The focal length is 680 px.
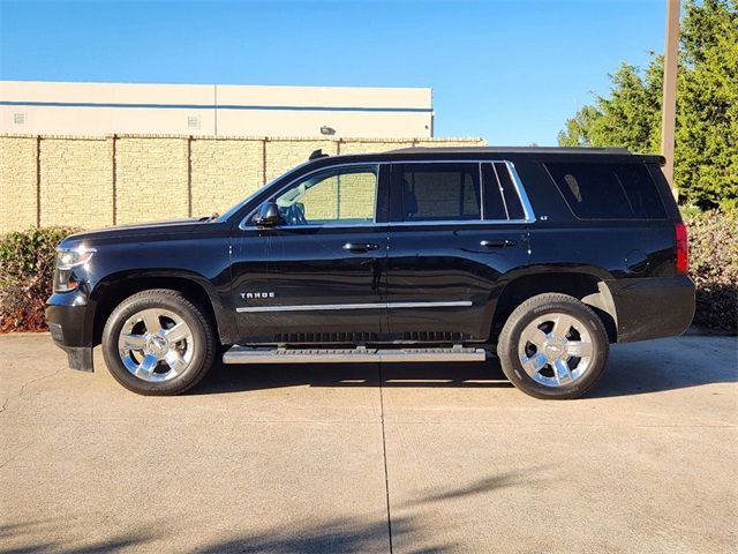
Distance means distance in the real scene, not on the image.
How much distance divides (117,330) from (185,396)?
767 millimetres

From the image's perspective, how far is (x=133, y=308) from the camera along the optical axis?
18.0 feet

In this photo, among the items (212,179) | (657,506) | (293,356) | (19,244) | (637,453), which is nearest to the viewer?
(657,506)

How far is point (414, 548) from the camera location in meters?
3.20

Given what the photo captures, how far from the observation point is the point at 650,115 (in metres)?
24.9

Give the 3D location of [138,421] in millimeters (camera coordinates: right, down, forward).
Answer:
(-1679, 1056, 4953)

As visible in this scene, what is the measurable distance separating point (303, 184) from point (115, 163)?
15.6 meters

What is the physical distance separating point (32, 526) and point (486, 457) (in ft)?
8.50

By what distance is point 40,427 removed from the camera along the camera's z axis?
15.9 feet

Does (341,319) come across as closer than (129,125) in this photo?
Yes

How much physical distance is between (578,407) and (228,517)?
10.1 feet

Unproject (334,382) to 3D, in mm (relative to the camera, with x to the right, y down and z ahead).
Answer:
(-306, 948, 6094)

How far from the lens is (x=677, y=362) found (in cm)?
693

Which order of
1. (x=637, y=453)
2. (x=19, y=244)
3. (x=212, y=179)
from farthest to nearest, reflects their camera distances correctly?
(x=212, y=179) > (x=19, y=244) > (x=637, y=453)

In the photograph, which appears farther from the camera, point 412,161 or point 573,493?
point 412,161

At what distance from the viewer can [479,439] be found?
183 inches

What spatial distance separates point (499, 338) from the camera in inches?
221

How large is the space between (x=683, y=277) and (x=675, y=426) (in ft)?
4.39

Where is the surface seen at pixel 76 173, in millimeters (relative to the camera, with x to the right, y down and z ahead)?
(-8502, -3002, 19734)

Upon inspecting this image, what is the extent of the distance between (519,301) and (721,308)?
3.85 metres

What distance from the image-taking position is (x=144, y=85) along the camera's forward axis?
44.1 metres

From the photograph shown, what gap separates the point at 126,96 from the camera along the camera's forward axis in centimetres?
4422

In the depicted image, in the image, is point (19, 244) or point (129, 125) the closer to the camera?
point (19, 244)
